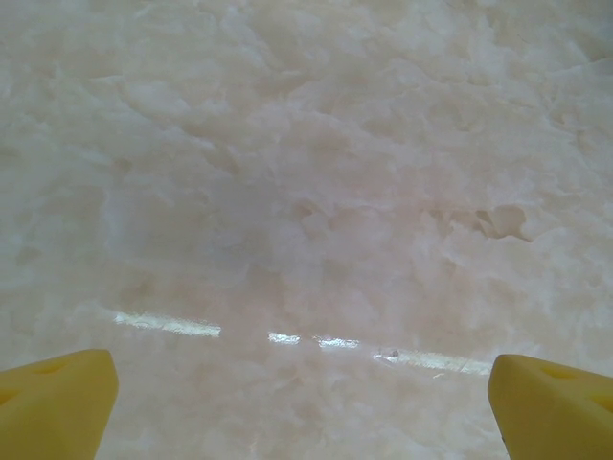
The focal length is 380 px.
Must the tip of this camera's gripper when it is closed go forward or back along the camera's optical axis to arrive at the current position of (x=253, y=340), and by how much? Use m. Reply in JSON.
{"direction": "forward", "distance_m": 0.139}

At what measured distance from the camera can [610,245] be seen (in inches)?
11.15

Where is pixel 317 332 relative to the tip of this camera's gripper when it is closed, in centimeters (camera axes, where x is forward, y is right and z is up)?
(14.5, 1.0, -2.8)

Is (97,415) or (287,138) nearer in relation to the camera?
(97,415)

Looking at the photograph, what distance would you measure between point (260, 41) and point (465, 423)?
0.986ft

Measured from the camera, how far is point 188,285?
23.5 cm

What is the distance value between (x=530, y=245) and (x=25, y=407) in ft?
0.988

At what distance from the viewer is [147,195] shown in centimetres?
24.5

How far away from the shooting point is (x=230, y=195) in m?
0.252

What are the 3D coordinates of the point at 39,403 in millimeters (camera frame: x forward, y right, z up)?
(68, -48, -31)

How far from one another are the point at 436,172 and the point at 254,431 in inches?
8.41

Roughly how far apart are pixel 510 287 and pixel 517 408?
206 millimetres

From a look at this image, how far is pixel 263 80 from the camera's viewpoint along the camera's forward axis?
0.276 meters

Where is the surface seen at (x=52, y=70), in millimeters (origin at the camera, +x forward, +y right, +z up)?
(256, -171, 112)

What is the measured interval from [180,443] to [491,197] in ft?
0.869

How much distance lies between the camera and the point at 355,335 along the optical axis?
0.241 meters

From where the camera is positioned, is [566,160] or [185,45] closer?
[185,45]

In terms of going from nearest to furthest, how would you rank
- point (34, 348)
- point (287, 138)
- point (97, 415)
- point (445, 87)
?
point (97, 415), point (34, 348), point (287, 138), point (445, 87)

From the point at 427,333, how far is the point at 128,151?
0.232 meters

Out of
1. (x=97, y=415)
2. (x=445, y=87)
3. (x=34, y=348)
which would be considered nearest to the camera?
(x=97, y=415)

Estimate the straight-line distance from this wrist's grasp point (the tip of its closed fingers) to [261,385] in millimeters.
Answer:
147

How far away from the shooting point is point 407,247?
0.854 feet

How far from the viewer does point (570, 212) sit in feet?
0.936

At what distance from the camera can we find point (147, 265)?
234 mm

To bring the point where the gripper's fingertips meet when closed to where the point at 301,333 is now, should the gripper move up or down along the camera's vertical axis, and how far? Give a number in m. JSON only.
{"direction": "down", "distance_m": 0.028}

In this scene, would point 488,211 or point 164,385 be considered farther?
point 488,211

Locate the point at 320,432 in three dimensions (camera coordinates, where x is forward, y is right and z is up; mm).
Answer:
(225, 12, -120)
